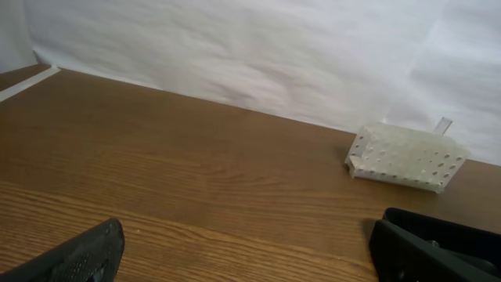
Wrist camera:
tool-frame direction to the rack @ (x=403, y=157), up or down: down
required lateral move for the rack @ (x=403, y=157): right
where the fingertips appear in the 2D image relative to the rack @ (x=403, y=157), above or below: below
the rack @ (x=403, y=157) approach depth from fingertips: 33.0 centimetres
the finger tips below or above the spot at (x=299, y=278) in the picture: above
